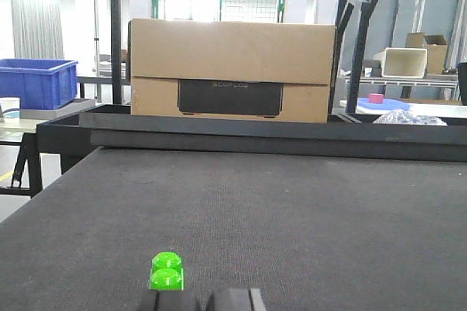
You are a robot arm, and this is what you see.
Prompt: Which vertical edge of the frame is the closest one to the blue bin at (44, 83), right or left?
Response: Left

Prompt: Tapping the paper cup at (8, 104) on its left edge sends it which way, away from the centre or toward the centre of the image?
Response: Toward the centre

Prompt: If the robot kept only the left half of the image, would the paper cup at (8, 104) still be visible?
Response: Yes

